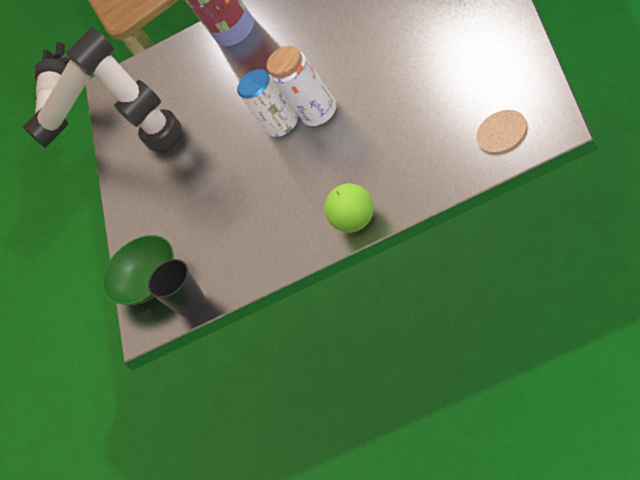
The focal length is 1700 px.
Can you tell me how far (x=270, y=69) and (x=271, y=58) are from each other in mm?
26

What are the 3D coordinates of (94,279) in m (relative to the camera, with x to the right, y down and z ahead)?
(-0.548, 0.096, 4.142)

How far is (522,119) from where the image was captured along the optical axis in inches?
112.71

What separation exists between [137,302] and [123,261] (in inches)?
4.95

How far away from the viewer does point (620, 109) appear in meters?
3.702

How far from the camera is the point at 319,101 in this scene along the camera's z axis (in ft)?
9.973

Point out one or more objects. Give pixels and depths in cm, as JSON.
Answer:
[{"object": "coaster", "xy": [501, 131], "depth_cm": 286.8}, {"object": "bowl", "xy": [135, 269], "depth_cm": 307.2}]

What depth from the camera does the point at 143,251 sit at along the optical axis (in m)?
3.071

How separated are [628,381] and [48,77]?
4.188 ft

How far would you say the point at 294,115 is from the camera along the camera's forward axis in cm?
310.1

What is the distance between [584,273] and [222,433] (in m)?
0.851

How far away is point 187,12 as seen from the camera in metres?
4.586

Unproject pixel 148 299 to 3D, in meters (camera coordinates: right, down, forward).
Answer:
(-0.300, 0.104, 2.982)

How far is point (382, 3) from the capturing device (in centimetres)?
319.7

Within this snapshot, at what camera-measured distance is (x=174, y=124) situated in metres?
3.221

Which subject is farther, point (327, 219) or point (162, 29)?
point (162, 29)

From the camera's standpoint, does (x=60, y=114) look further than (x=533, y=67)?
Yes

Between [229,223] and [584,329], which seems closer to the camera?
[229,223]
